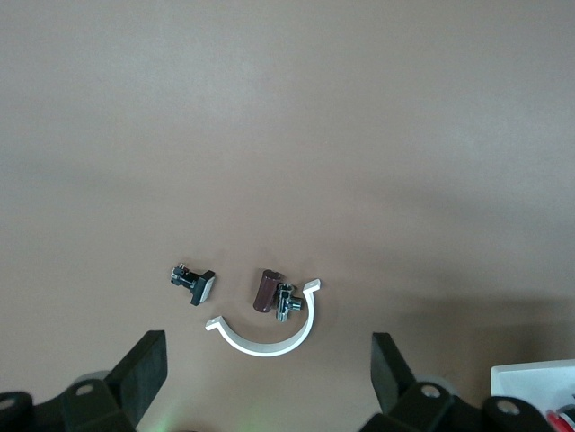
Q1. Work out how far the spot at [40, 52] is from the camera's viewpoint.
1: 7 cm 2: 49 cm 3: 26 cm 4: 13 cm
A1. 2

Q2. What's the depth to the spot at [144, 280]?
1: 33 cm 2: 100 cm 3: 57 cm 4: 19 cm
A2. 3

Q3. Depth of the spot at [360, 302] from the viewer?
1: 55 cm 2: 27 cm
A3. 1

